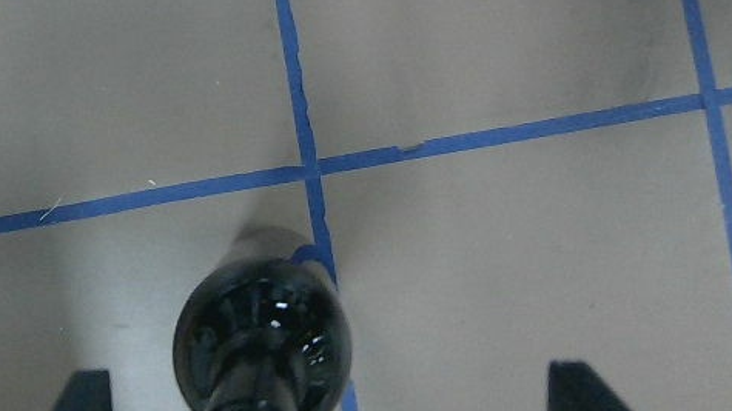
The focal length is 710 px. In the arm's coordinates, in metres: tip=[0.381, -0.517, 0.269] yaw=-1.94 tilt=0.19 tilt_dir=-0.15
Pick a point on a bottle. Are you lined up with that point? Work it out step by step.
Bottle: at (262, 334)
Going straight down, the gripper lands at: (316, 297)
Error right in the picture ≈ -0.019 m
Error up in the picture ≈ -0.011 m
Picture right, in the arm's axes = (cos(yaw), sin(yaw)) = (cos(-1.94), sin(-1.94)) = (-0.361, -0.933)
Picture up, in the arm's axes = (-sin(yaw), cos(yaw)) = (0.933, -0.361)
Move = error right * picture right + error up * picture up = -0.019 * (-0.361, -0.933) + (-0.011) * (0.933, -0.361) = (-0.003, 0.022) m
New position = tip + move = (0.381, -0.517) + (-0.003, 0.022) = (0.378, -0.495) m
Distance to move = sqrt((-0.003)^2 + 0.022^2) = 0.022 m
Lined up (within 0.02 m)? 0.022 >= 0.02, so no
